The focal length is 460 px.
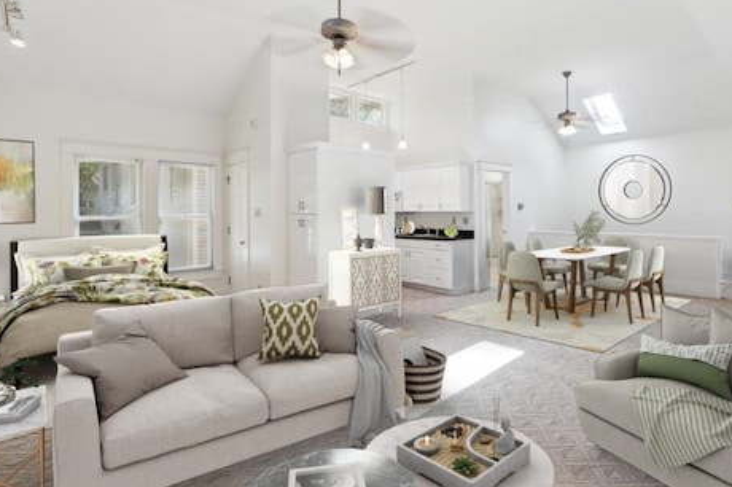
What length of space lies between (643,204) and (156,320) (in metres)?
8.81

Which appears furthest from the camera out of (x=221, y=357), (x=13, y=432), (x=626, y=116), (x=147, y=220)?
(x=626, y=116)

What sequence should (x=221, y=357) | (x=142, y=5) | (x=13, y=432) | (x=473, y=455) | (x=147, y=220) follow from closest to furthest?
1. (x=473, y=455)
2. (x=13, y=432)
3. (x=221, y=357)
4. (x=142, y=5)
5. (x=147, y=220)

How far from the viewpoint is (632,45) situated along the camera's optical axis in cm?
581

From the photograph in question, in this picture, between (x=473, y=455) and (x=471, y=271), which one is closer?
(x=473, y=455)

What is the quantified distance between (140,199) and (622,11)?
6.55 metres

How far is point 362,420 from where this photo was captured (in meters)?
2.86

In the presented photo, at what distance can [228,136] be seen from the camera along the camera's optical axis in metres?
6.87

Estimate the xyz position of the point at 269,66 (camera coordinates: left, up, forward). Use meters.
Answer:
(1.18, 2.22, 5.73)

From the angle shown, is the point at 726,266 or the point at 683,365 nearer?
the point at 683,365

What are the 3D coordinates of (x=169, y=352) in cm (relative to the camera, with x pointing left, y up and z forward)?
(116, -64, 298)

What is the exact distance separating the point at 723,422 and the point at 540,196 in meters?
7.32

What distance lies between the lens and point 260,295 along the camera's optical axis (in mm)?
3323

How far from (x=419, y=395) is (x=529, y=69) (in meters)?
5.70

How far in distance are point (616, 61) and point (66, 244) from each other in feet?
24.9

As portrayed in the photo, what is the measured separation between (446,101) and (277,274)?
404cm

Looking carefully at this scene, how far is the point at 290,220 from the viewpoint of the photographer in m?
6.11

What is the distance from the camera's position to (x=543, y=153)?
881cm

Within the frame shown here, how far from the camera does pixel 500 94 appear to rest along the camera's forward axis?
25.4 ft

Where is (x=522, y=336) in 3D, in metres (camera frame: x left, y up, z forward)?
(-1.70, -0.99, 4.95)

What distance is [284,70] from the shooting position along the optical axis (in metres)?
5.84

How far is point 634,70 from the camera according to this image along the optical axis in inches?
258

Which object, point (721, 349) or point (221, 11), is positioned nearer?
point (721, 349)
